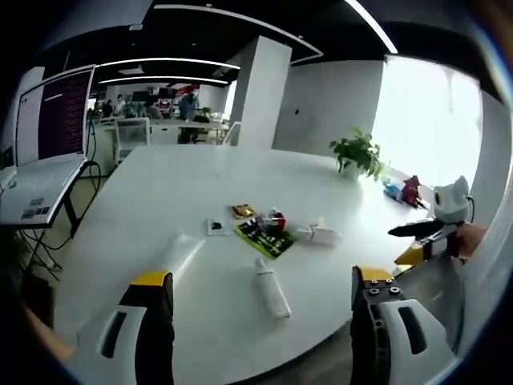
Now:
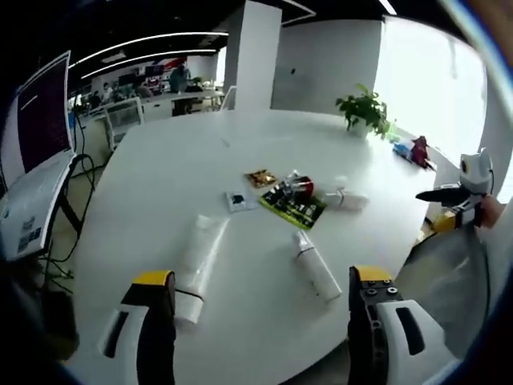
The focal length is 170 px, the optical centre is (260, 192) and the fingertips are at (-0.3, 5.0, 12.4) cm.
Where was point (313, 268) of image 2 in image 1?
[267, 289]
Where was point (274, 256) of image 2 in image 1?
[238, 276]
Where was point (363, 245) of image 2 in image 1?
[326, 277]
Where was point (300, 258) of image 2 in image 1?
[258, 280]
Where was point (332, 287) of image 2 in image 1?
[282, 307]
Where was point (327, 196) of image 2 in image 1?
[299, 231]
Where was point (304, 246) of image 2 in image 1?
[263, 270]
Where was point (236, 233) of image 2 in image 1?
[208, 253]
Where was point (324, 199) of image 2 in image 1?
[295, 234]
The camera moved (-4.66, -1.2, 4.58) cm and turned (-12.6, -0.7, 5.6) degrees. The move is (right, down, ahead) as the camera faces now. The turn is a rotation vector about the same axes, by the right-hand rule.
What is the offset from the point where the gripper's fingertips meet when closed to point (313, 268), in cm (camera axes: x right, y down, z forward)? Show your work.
Match in image 1: (267, 289)
Lens distortion: too large to triangulate
Depth ≈ 20.8 cm
Right of the camera ≈ 7.2 cm
Down from the camera ≈ 10.3 cm
From the fingertips = (right, down, depth) - fingertips = (7.2, 10.3, 20.8) - (-0.3, 5.0, 12.4) = (7.5, 5.3, 8.4) cm
Is that point where the fingertips would close? no
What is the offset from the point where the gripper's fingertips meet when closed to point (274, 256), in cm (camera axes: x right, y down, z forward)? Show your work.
Match in image 1: (238, 276)
Lens distortion: too large to triangulate
Depth ≈ 24.8 cm
Right of the camera ≈ 2.2 cm
Down from the camera ≈ 9.8 cm
From the fingertips = (right, down, depth) - fingertips = (2.2, 9.8, 24.8) - (-0.3, 5.0, 12.4) = (2.5, 4.8, 12.4) cm
Is that point where the fingertips would close? no
